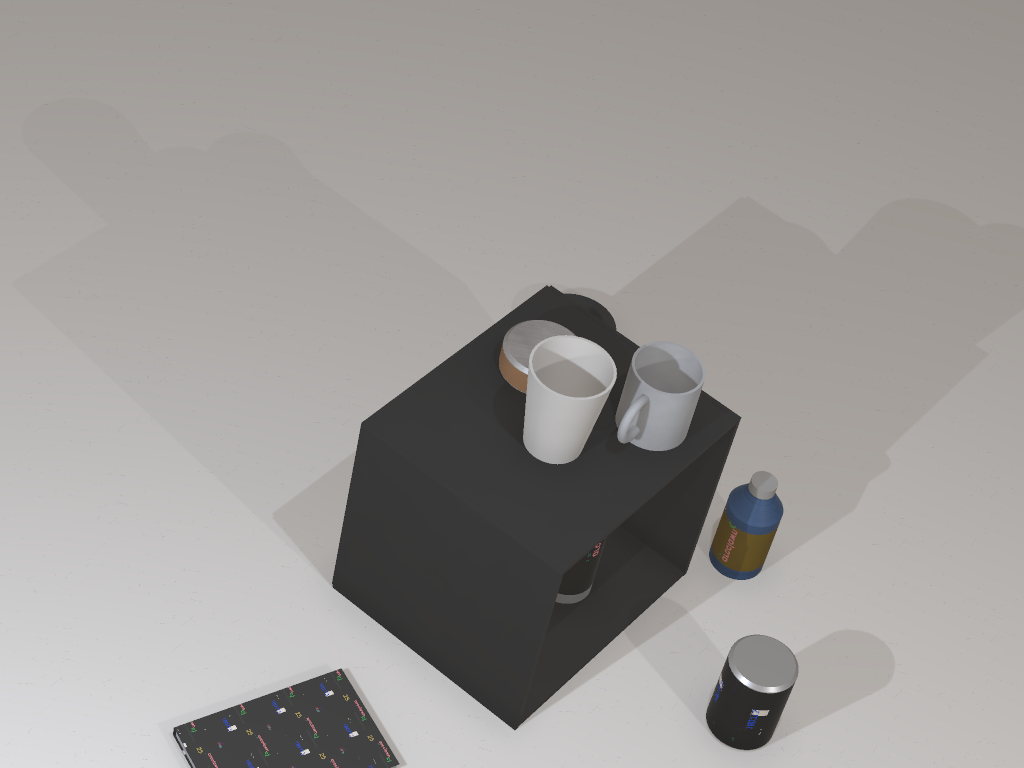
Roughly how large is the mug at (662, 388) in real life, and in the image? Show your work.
Physical size: about 11.1 cm
Edge pixels: (645, 448), (675, 343)
Apparent size = sqrt((675 - 645)^2 + (448 - 343)^2) = 109 px
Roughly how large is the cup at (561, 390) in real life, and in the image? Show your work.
Physical size: about 12.7 cm
Edge pixels: (531, 453), (586, 339)
Apparent size = sqrt((586 - 531)^2 + (453 - 339)^2) = 127 px
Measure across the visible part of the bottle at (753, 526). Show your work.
Physical size: about 6.0 cm
Edge pixels: (722, 515), (774, 534)
Apparent size = sqrt((774 - 722)^2 + (534 - 515)^2) = 55 px
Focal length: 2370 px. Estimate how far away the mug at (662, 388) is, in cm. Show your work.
Distance from the camera = focal length * physical size / apparent size = 2370 * 11.1 / 109 = 241.3 cm
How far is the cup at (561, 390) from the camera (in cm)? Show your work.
Distance from the camera = focal length * physical size / apparent size = 2370 * 12.7 / 127 = 237.0 cm
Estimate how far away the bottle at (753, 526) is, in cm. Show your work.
Distance from the camera = focal length * physical size / apparent size = 2370 * 6.0 / 55 = 258.5 cm
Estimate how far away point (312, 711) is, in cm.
240.9
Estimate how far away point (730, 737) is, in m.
2.47
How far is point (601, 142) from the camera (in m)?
3.13
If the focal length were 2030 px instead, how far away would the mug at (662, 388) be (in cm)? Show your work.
Distance from the camera = focal length * physical size / apparent size = 2030 * 11.1 / 109 = 206.7 cm
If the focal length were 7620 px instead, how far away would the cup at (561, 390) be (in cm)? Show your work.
Distance from the camera = focal length * physical size / apparent size = 7620 * 12.7 / 127 = 762.0 cm
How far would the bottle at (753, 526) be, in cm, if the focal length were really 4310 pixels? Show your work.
Distance from the camera = focal length * physical size / apparent size = 4310 * 6.0 / 55 = 470.2 cm
